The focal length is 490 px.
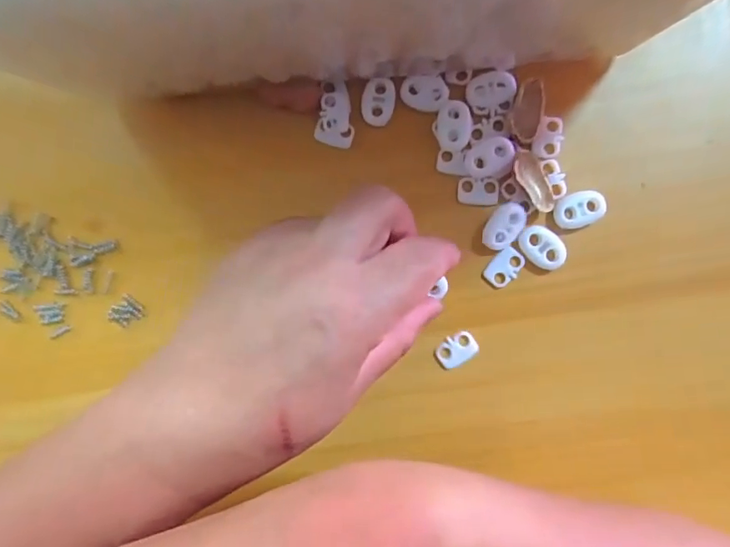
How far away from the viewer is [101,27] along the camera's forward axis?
0.173 metres

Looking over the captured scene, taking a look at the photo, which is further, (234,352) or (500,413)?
(500,413)

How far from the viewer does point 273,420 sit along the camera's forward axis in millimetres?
158

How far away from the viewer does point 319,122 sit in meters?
0.230

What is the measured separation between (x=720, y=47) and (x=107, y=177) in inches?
11.54

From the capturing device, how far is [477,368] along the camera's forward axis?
230mm

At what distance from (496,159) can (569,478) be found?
148 mm

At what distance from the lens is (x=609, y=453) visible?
22.7 centimetres

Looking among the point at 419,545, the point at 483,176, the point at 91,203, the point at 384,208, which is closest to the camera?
the point at 419,545

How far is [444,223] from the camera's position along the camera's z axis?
0.229 metres

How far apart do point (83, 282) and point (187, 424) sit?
4.82 inches

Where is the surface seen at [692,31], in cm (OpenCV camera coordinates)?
(15.0, -11.1, 22.5)

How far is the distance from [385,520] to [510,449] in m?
0.119

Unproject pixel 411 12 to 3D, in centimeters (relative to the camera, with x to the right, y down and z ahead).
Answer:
(2.1, -11.6, 21.8)

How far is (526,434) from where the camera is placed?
0.743ft

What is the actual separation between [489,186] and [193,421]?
0.158m

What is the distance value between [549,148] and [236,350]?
16.2cm

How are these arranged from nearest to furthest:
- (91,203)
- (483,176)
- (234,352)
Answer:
(234,352) → (483,176) → (91,203)

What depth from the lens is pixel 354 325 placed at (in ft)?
0.530

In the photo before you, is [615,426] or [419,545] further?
[615,426]

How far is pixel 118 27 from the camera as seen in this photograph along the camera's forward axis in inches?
6.97

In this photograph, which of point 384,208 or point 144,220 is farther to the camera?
point 144,220

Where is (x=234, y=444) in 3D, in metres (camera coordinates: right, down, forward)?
(-0.042, 0.056, 0.161)
